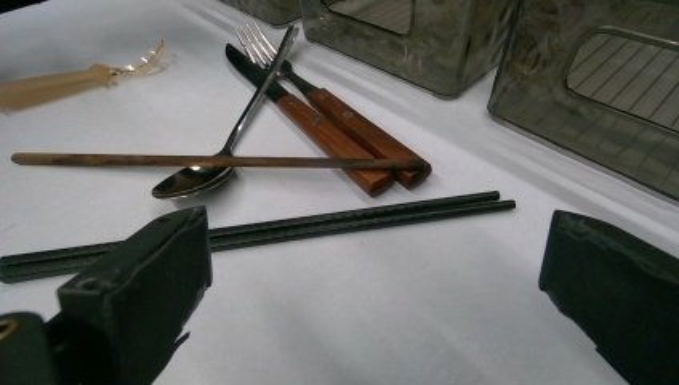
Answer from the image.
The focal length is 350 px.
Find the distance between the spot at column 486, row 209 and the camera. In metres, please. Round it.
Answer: 0.16
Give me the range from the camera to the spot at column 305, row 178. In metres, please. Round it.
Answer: 0.19
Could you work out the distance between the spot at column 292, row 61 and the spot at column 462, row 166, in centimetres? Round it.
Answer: 16
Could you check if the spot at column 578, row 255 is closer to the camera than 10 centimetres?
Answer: yes
